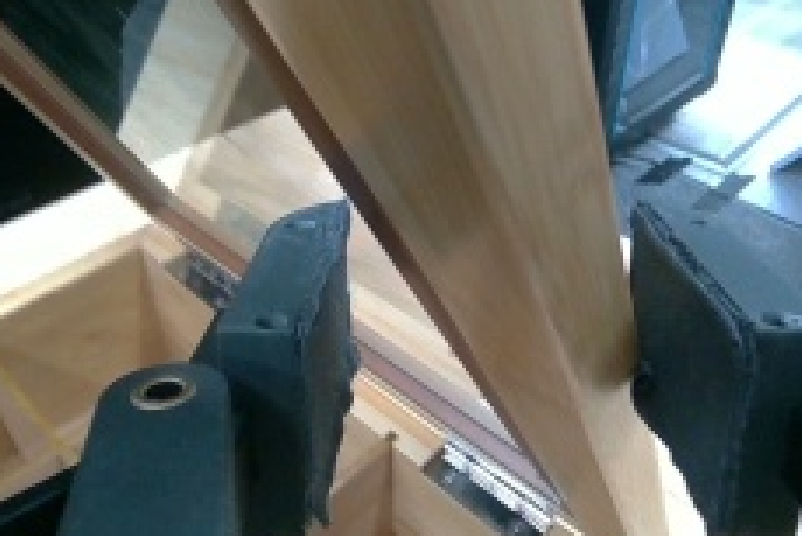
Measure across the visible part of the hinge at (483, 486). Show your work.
Physical size ≈ 3.6 cm
Opposite edges: (442, 456), (546, 534)
Size in pixels = √((546 − 442)² + (534 − 456)²) = 130 px
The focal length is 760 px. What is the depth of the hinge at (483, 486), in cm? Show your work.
Distance from the camera = focal length × physical size / size in pixels = 760 × 3.6 / 130 = 21.0 cm
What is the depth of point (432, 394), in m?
0.23
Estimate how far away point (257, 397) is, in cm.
7.3
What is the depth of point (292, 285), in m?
0.08
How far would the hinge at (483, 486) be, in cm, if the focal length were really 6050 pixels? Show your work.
Distance from the camera = focal length × physical size / size in pixels = 6050 × 3.6 / 130 = 167.5 cm
